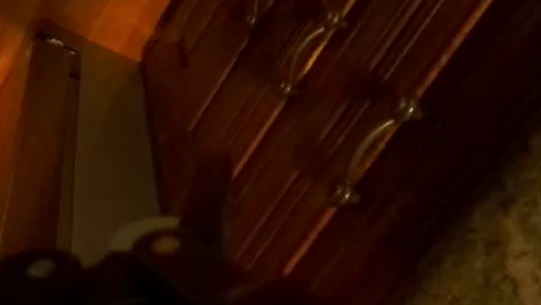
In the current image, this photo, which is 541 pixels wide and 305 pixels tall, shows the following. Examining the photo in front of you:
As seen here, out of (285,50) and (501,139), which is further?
(285,50)

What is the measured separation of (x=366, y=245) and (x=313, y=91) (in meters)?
0.19

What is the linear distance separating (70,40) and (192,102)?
1.225 feet

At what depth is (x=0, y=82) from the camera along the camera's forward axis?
4.012 ft

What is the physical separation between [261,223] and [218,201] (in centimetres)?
47.0

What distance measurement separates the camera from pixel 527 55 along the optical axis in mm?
393

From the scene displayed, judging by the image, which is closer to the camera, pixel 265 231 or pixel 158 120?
pixel 265 231

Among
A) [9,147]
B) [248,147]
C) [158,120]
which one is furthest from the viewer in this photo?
[158,120]

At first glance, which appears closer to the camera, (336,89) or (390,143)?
(390,143)

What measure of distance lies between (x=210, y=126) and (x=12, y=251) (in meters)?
0.24

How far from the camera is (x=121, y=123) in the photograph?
1004mm

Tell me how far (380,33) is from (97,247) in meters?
0.40

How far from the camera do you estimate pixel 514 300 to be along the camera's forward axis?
0.39 m

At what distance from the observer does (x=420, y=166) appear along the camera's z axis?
0.44m

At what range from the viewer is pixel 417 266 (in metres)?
0.40

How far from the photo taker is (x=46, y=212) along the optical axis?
0.76 metres

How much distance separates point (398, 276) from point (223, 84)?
1.437 ft

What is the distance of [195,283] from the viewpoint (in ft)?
0.35

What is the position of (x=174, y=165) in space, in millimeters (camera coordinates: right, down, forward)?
(-117, 15, 849)

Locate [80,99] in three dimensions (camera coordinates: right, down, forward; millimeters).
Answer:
(-271, -77, 996)

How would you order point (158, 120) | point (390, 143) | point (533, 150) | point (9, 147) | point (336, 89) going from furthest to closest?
point (158, 120) → point (9, 147) → point (336, 89) → point (390, 143) → point (533, 150)

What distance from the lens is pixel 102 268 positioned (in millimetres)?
120

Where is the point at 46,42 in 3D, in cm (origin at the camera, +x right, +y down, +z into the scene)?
(-35.3, -17.5, 109.8)
